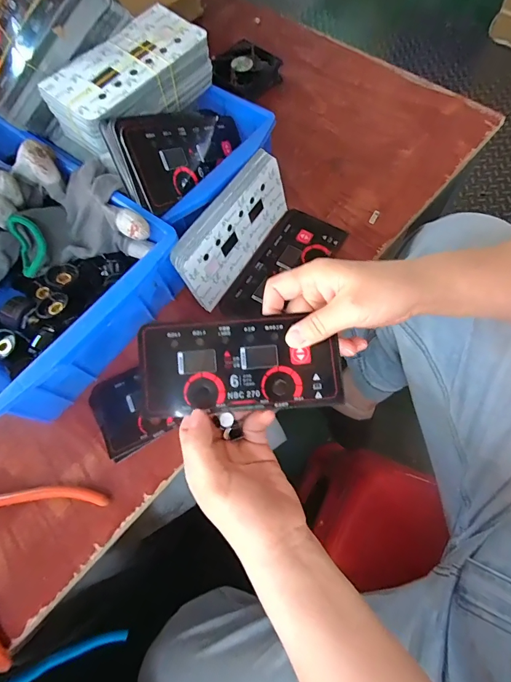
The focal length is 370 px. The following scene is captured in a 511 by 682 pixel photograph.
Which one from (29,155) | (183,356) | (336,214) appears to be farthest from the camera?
(336,214)

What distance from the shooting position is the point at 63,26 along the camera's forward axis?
32.4 cm

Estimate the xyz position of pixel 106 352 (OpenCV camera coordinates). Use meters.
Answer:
(-0.138, 0.010, 0.347)

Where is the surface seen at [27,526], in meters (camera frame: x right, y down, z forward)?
(-0.192, 0.156, 0.320)

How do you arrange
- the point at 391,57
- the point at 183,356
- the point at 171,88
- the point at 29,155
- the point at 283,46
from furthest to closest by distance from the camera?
the point at 391,57 → the point at 283,46 → the point at 171,88 → the point at 29,155 → the point at 183,356

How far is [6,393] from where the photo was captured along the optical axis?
0.276 metres

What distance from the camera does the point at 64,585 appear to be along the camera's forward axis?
303 millimetres

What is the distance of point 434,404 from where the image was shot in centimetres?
42.1

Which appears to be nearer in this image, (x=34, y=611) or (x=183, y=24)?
(x=34, y=611)

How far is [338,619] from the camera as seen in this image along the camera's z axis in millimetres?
241

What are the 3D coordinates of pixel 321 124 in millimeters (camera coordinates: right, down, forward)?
(84, -277, 469)

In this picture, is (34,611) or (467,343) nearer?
(34,611)

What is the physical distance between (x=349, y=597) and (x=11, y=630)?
0.843ft

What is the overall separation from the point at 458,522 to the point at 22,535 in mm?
432

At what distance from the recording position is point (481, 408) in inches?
15.21

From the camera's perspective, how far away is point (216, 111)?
41.0cm

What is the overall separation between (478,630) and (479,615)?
0.035 ft

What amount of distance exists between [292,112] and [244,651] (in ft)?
2.081

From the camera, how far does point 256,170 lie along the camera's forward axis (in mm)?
354

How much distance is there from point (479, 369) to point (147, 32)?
47.2 cm

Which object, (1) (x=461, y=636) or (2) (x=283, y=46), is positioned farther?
(2) (x=283, y=46)

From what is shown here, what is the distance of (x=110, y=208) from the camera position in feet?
1.097

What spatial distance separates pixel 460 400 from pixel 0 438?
459 millimetres
